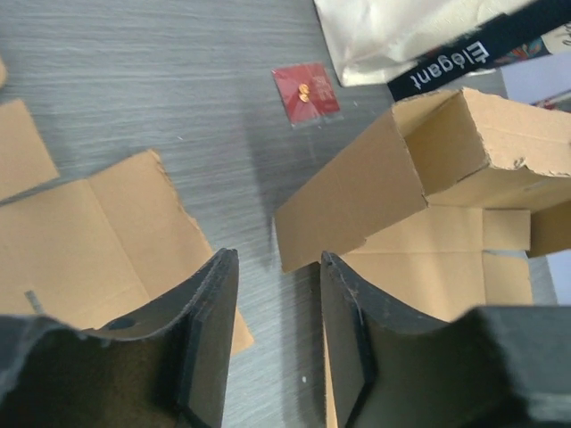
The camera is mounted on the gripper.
[request] How far is the cardboard at pixel (95, 245) laterally from where the fingertips are in inches? Tell me briefly.
[reply] Approximately 5.5 in left.
[request] Estimate how much forward motion is left before the fingertips draw even with the cardboard at pixel (95, 245). [inches] Tell me briefly.
[reply] Still 2.7 in.
[request] am i left of the small red packet
[reply] yes
[request] Give the depth of the small red packet relative to the camera. [inches] Answer in a sentence.
[reply] The camera is 14.9 in from the small red packet.
